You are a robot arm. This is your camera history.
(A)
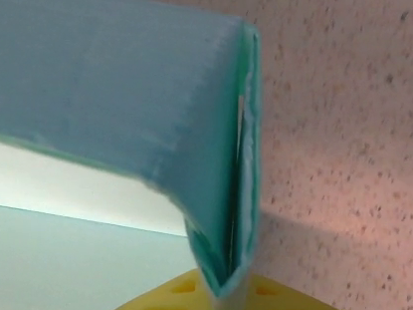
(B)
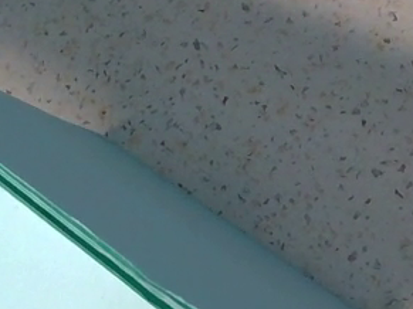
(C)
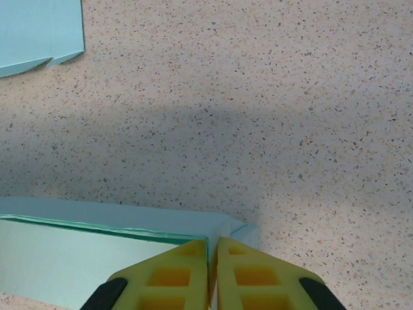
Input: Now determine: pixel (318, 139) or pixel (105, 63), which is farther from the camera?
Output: pixel (105, 63)
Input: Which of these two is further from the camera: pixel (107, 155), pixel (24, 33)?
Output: pixel (24, 33)
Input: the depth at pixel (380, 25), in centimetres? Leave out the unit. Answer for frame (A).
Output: 18.7
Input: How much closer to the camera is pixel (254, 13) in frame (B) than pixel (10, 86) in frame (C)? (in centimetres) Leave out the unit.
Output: 4.9
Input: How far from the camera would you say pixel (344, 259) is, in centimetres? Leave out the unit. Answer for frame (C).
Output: 21.0
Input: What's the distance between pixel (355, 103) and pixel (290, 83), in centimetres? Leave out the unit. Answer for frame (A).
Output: 3.4
